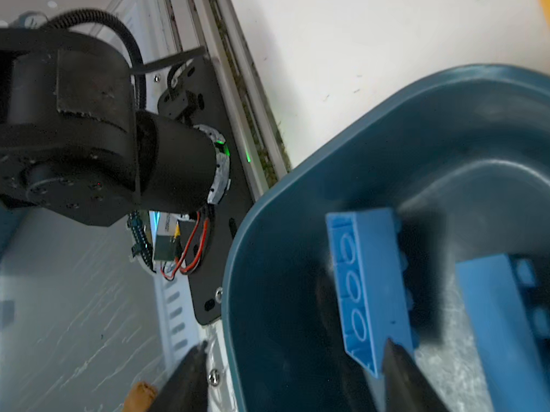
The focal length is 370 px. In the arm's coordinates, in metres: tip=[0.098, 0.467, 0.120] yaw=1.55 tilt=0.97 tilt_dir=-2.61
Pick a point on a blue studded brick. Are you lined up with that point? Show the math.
Blue studded brick: pixel (370, 284)
Going straight down, the gripper lands at: (430, 330)
Error right in the picture ≈ -0.012 m
Error up in the picture ≈ 0.019 m
Picture right, in the arm's axes = (cos(yaw), sin(yaw)) = (cos(1.55), sin(1.55)) = (0.021, 1.000)
Picture up, in the arm's axes = (-sin(yaw), cos(yaw)) = (-1.000, 0.021)
Move = error right · picture right + error up · picture up = -0.012 · (0.021, 1.000) + 0.019 · (-1.000, 0.021) = (-0.019, -0.012) m
New position = tip + move = (0.098, 0.467) + (-0.019, -0.012) = (0.079, 0.455) m
Length of the move = √((-0.019)² + (-0.012)²) = 0.022 m
Lined up (within 0.02 m)? 0.022 ≥ 0.02, so no
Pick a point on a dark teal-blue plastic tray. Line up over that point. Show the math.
Dark teal-blue plastic tray: pixel (341, 150)
Going straight down, the gripper lands at: (430, 330)
Error right in the picture ≈ -0.008 m
Error up in the picture ≈ 0.068 m
Picture right, in the arm's axes = (cos(yaw), sin(yaw)) = (cos(1.55), sin(1.55)) = (0.021, 1.000)
Picture up, in the arm's axes = (-sin(yaw), cos(yaw)) = (-1.000, 0.021)
Move = error right · picture right + error up · picture up = -0.008 · (0.021, 1.000) + 0.068 · (-1.000, 0.021) = (-0.068, -0.007) m
New position = tip + move = (0.098, 0.467) + (-0.068, -0.007) = (0.030, 0.460) m
Length of the move = √((-0.068)² + (-0.007)²) = 0.068 m
Lined up to begin with (within 0.02 m)? 0.068 ≥ 0.02, so no
